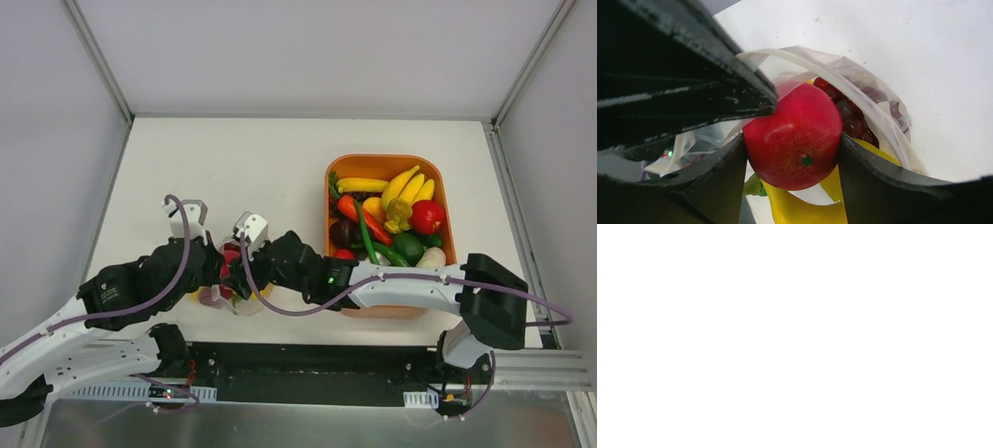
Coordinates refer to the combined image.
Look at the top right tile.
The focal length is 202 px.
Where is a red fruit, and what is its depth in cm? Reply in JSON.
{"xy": [793, 131], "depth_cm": 11.4}
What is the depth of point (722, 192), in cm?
8.9
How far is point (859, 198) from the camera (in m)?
0.095
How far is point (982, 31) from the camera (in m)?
0.324
